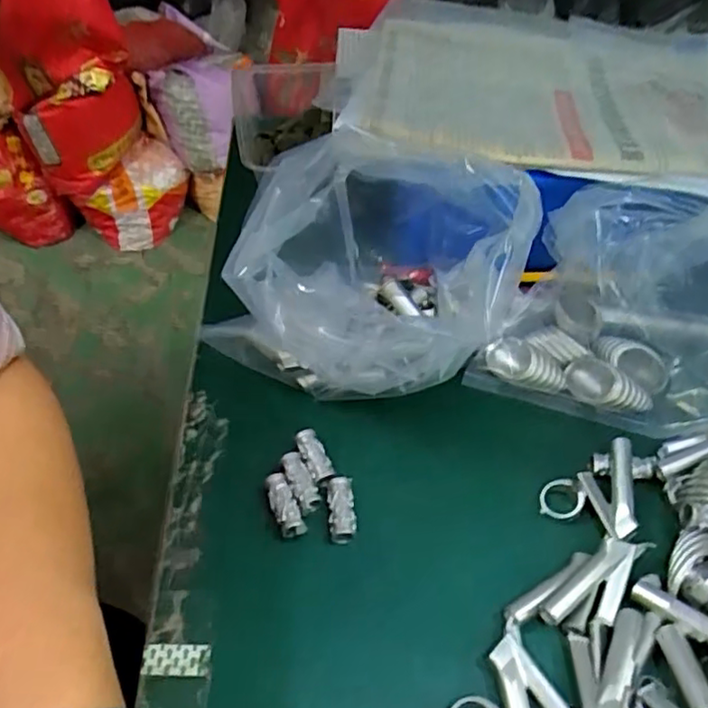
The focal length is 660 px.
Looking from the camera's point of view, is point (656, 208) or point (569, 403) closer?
point (656, 208)

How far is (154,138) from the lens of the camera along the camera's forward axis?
192.3cm

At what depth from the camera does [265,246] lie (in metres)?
0.341

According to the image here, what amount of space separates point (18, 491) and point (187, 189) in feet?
5.800

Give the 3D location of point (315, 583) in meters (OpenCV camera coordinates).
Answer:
(-0.018, 0.110, 0.314)

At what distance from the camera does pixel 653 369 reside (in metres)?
0.389

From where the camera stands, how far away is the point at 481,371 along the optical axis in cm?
39.8

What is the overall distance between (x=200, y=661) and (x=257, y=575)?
0.150 ft

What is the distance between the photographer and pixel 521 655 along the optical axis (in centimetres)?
28.1

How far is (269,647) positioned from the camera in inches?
11.49

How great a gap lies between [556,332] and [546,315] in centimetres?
1.5

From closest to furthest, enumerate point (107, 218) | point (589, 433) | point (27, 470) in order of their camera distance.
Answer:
point (27, 470) → point (589, 433) → point (107, 218)

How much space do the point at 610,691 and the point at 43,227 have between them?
189.0 cm

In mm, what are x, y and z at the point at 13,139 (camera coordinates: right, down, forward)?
(-945, -596, 1828)

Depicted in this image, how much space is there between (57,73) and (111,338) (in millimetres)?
851

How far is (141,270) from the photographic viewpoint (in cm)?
173.3

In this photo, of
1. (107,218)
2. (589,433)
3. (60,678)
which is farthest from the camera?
(107,218)

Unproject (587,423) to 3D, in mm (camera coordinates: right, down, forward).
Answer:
(134, 40, 377)

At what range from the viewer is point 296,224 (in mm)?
356

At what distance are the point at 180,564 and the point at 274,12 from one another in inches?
104.97

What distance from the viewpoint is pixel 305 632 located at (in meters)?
0.297

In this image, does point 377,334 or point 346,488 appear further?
point 377,334

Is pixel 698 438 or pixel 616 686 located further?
pixel 698 438
